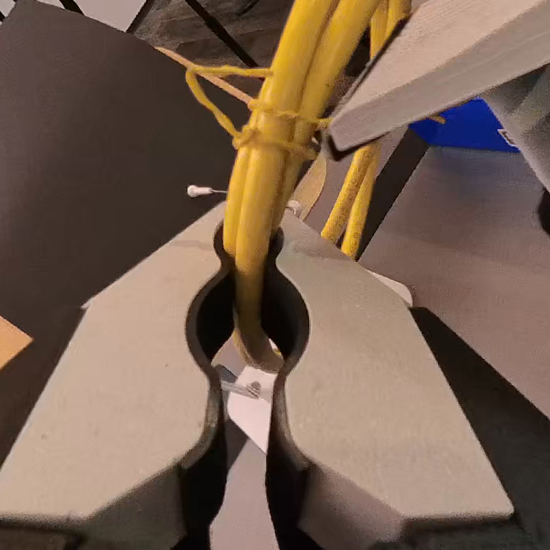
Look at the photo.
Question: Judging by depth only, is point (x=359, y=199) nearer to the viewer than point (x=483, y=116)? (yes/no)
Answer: Yes.

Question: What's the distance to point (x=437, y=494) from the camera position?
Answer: 6.7 cm.

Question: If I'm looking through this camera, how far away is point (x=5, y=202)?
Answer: 51.8 cm.

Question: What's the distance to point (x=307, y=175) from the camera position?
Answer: 48.4 cm.

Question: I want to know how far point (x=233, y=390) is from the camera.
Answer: 58.7 cm.

